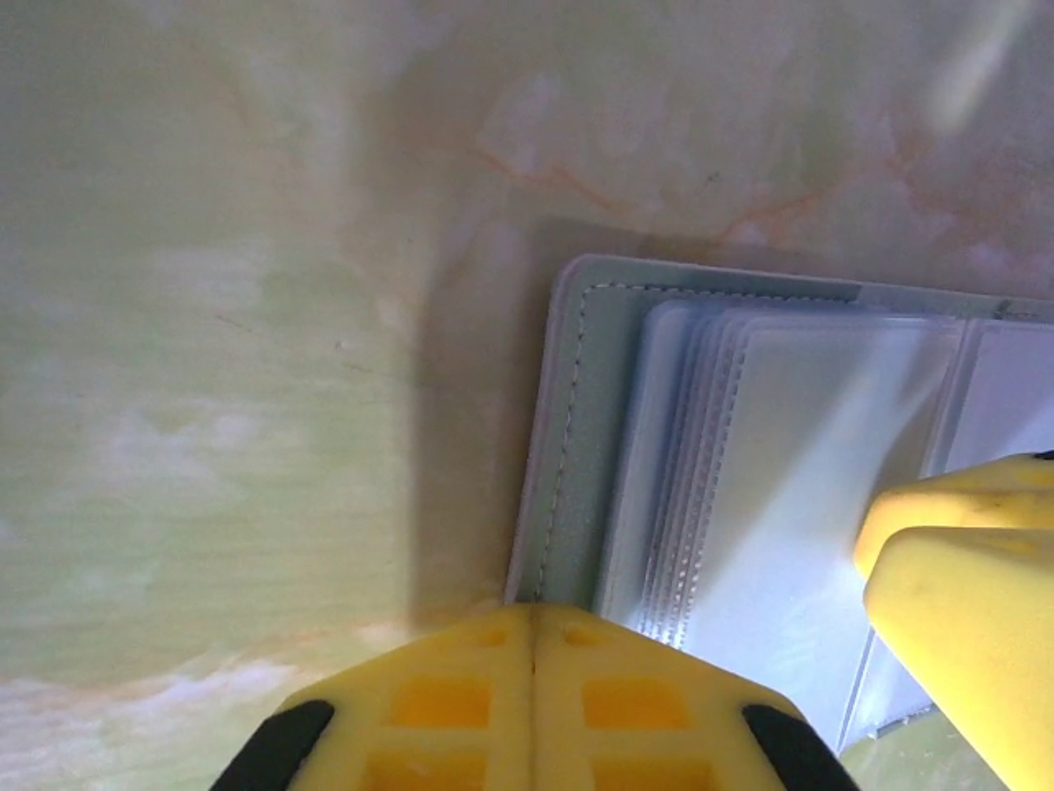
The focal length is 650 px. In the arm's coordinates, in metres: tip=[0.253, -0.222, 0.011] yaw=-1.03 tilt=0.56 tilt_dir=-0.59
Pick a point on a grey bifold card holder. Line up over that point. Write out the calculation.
Grey bifold card holder: pixel (727, 416)
Going straight down, the gripper lands at: (534, 597)
Error right in the picture ~ 0.024 m
Error up in the picture ~ 0.028 m
Picture right, in the arm's axes = (cos(yaw), sin(yaw)) = (cos(-1.03), sin(-1.03)) = (0.515, -0.857)
Picture up, in the arm's axes = (-sin(yaw), cos(yaw)) = (0.857, 0.515)
Move = error right * picture right + error up * picture up = 0.024 * (0.515, -0.857) + 0.028 * (0.857, 0.515) = (0.036, -0.006) m
New position = tip + move = (0.253, -0.222) + (0.036, -0.006) = (0.289, -0.228) m
Distance to move = sqrt(0.036**2 + (-0.006)**2) = 0.036 m
Lined up already (within 0.02 m)? 0.036 >= 0.02, so no
